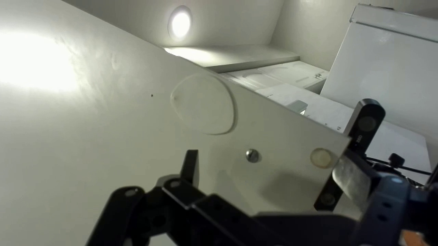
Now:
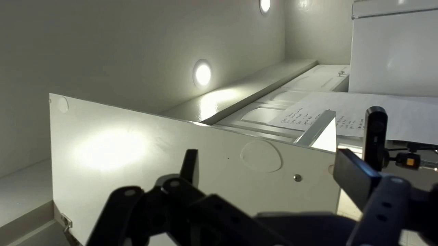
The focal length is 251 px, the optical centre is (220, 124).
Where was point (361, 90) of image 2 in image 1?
[332, 97]
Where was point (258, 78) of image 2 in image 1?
[238, 52]
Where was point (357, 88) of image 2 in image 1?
[329, 93]
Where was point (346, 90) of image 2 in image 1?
[318, 92]
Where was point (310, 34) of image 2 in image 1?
[302, 27]
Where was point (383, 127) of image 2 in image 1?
[374, 126]
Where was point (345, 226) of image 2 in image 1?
on the gripper
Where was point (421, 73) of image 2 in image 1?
[391, 98]
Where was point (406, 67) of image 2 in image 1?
[380, 87]
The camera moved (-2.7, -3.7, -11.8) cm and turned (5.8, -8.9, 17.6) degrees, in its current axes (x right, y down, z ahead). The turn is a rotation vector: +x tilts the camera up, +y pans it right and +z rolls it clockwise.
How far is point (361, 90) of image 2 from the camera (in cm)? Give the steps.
Same point in image 1: (332, 97)
Lens distortion: small
Without the rotation = (332, 97) rotated by (-5.8, 8.9, -17.6) degrees = (369, 80)
Disparity in y = 80 - 90 = -10 px
Pixels from centre = 80 - 124 = -44 px
Depth = (focal length × move down - pixels from centre × move ahead) / disparity = (251 × (-3.7) - (-44) × (-11.8)) / (-10) = (-928.7 - 519.2) / (-10) = -1447.9 / (-10) = 144.8 cm
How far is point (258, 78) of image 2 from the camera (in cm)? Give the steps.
Same point in image 1: (238, 52)
Lens distortion: small
Without the rotation = (238, 52) rotated by (-5.8, 8.9, -17.6) degrees = (258, 70)
Disparity in y = 70 - 78 = -8 px, too small to triangulate
Estimated depth ≈ 182.2 cm
